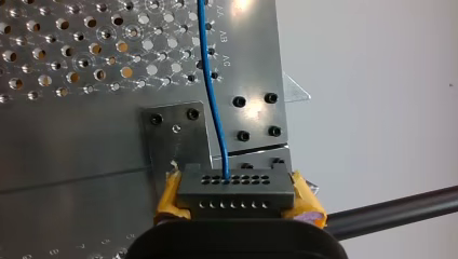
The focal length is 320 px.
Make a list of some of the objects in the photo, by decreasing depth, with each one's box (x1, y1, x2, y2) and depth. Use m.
black metal tube: [326, 187, 458, 241], 0.358 m
black bolt: [268, 126, 282, 137], 0.290 m
black bolt: [265, 93, 279, 104], 0.289 m
black bolt: [238, 131, 251, 142], 0.288 m
black bolt: [232, 96, 246, 108], 0.284 m
black bolt: [187, 108, 200, 121], 0.271 m
metal bracket plate: [142, 103, 212, 195], 0.270 m
black bolt: [150, 113, 163, 125], 0.265 m

